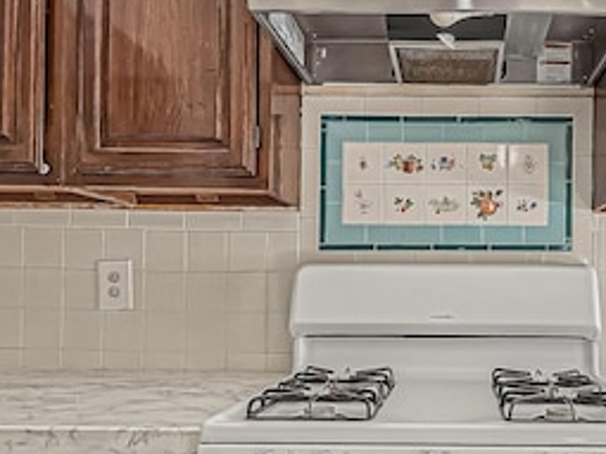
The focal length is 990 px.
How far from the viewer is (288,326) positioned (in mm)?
2241

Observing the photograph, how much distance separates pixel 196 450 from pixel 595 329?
0.93m

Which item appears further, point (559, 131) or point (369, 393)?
point (559, 131)

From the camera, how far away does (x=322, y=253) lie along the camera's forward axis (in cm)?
229

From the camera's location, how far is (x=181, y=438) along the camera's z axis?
1.66 m

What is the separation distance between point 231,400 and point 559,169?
0.91 meters

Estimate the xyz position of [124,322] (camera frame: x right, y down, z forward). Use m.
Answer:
(-0.41, 0.22, 2.36)

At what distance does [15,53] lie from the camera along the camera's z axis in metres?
2.01

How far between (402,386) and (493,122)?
0.65m

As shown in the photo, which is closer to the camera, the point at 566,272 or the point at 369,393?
the point at 369,393

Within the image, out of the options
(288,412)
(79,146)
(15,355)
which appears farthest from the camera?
(15,355)

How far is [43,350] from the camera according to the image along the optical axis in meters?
2.39

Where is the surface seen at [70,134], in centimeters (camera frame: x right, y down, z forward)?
(-45, -18, 201)

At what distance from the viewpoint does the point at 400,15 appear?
1.89 metres

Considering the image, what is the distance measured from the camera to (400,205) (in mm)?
2263

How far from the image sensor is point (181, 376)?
2.27 m

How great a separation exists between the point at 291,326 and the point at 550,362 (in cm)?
58

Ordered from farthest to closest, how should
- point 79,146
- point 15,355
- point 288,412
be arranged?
point 15,355
point 79,146
point 288,412

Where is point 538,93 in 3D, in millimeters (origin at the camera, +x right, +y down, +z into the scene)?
(541, -307, 2220)

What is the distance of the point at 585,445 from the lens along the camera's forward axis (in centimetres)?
153

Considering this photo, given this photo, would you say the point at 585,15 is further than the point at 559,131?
No

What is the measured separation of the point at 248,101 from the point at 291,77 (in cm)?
22

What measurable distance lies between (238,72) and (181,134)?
165 mm
